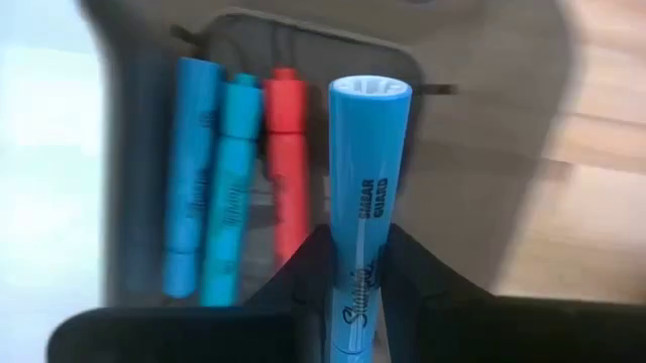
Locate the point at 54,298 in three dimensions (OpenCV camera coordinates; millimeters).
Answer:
(-154, 66, 187)

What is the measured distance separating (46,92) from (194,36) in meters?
0.077

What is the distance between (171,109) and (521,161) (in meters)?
0.195

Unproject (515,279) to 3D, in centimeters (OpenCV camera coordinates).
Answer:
(13.0, 6.3, 21.5)

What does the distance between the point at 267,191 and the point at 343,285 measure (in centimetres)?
9.4

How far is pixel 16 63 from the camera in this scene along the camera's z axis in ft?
0.503

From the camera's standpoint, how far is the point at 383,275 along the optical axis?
0.278 feet

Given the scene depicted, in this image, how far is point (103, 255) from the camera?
184 mm

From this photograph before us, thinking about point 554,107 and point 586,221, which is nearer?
point 554,107

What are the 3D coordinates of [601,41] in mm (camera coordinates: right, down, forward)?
(155, -78, 178)

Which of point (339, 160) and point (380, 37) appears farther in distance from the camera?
point (380, 37)

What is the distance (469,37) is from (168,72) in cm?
15.4

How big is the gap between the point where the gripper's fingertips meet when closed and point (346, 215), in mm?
26

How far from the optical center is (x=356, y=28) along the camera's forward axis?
0.161 m

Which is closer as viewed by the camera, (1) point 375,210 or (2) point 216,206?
(1) point 375,210

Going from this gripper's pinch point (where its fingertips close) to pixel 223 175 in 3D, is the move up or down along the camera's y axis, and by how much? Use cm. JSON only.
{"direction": "up", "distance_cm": 2.3}

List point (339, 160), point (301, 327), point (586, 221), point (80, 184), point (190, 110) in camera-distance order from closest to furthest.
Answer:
point (301, 327)
point (339, 160)
point (190, 110)
point (80, 184)
point (586, 221)

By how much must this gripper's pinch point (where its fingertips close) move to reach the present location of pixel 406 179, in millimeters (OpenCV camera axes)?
(39, -21, 78)

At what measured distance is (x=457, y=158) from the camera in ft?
0.610

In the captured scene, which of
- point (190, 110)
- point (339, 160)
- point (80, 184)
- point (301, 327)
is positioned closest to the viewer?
point (301, 327)

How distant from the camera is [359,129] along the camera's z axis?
0.243 feet

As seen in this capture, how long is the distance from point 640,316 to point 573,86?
0.197 meters

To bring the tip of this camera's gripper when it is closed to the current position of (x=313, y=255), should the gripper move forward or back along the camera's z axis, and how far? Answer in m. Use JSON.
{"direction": "back", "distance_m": 0.029}

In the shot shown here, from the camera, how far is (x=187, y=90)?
14.7 centimetres

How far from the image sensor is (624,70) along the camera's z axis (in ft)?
0.602

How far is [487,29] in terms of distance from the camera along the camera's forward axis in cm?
16.8

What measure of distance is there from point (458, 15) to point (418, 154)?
2.89 inches
